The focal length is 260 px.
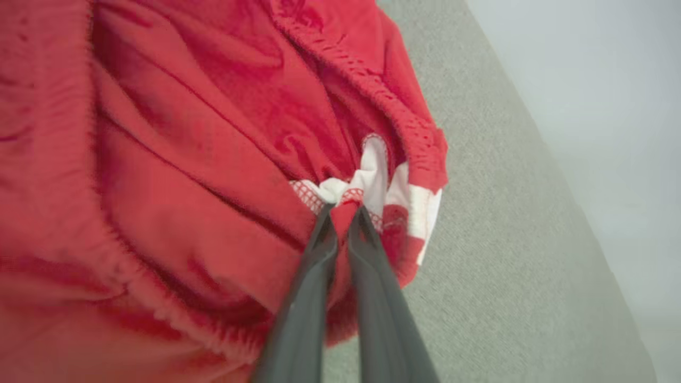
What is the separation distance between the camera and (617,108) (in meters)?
0.311

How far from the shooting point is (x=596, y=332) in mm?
321

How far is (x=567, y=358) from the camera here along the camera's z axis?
10.39 inches

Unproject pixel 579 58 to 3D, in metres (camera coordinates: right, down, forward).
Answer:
(0.284, -0.170, 0.293)

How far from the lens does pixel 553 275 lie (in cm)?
27.2

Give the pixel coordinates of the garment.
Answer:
[185,160]

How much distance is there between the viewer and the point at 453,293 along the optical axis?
179mm

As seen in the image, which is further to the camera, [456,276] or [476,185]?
[476,185]

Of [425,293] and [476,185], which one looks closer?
[425,293]

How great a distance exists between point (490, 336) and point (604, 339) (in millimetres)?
300

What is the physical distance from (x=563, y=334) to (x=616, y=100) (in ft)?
0.961

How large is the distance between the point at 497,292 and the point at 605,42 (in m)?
0.308

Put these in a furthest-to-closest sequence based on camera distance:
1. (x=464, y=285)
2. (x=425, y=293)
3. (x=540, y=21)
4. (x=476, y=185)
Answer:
(x=540, y=21) > (x=476, y=185) > (x=464, y=285) > (x=425, y=293)

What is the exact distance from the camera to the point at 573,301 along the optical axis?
29.2cm

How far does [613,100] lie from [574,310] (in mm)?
266

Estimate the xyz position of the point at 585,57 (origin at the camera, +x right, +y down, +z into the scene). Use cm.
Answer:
(28.7, -17.0, 28.8)

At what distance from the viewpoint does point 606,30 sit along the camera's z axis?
260 mm

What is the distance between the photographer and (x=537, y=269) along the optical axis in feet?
0.829
